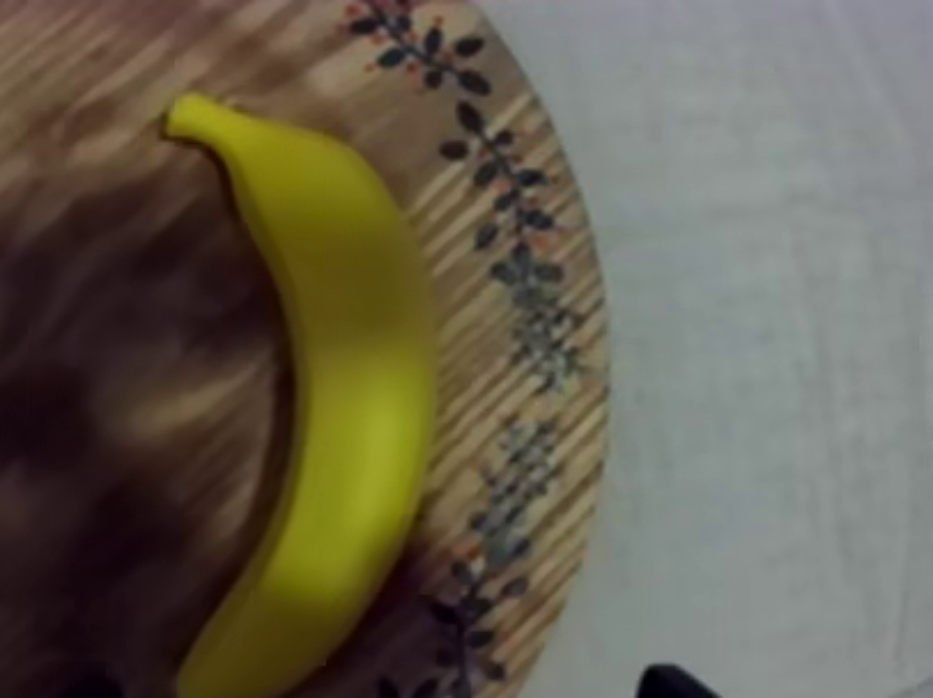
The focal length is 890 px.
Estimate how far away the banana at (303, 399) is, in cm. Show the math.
Physical size ≈ 14.0 cm
Edge pixels: (298, 129), (309, 673)
Size in pixels = sqrt((309 - 298)^2 + (673 - 129)^2) = 544 px
Depth = focal length * physical size / size in pixels = 890 * 14.0 / 544 = 22.9 cm
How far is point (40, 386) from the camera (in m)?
0.224
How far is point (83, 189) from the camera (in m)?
0.221
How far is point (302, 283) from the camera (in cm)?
21.0
